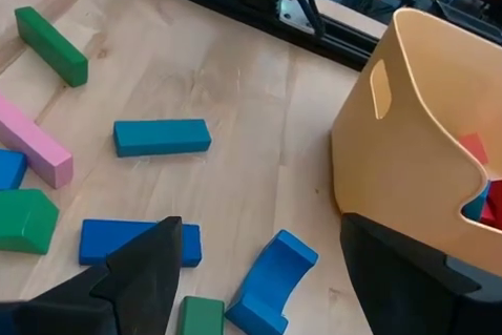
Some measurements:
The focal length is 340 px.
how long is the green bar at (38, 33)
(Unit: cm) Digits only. 7.9
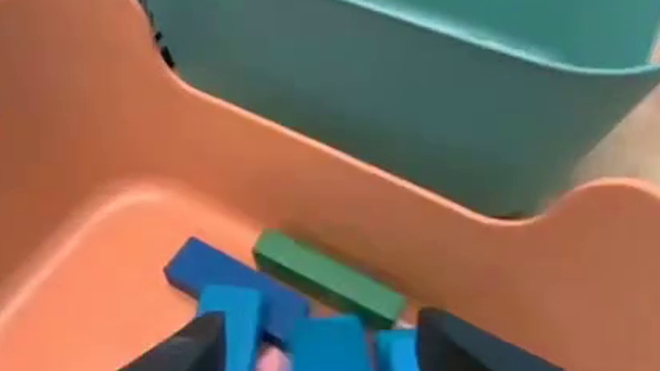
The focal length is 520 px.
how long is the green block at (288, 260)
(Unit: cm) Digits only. 7.7
